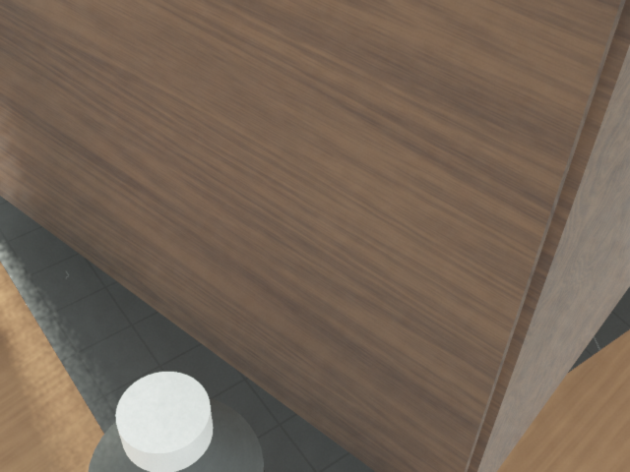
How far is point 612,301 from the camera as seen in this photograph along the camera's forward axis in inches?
17.45

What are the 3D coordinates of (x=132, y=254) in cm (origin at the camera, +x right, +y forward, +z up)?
(-9.6, 43.5, -1.0)

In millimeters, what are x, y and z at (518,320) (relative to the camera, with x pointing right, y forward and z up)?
(66, 269, -27)

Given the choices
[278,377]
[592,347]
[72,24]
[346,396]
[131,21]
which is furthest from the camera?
[592,347]

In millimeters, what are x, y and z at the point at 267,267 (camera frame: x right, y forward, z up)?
(-20, 350, -14)

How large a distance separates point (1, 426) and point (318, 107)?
25.2 cm

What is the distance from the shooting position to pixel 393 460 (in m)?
0.378

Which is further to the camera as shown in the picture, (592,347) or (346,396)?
(592,347)

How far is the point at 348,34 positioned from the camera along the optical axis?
9.42 inches

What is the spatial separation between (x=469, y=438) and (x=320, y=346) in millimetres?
75

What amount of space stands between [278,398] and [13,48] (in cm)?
21.2

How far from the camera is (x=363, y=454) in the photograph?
0.394 meters

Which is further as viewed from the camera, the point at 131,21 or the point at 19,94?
the point at 19,94

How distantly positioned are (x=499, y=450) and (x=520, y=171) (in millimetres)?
182

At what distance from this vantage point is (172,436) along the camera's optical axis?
0.854 ft

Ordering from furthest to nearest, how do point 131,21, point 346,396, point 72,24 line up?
1. point 346,396
2. point 72,24
3. point 131,21

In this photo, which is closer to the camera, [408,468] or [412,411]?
[412,411]

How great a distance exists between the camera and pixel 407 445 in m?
0.361

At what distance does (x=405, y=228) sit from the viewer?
27.4cm

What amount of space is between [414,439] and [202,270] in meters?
0.125

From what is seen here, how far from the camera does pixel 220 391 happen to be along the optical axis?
425 millimetres

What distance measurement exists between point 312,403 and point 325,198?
0.463 feet

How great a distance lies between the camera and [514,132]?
0.723ft
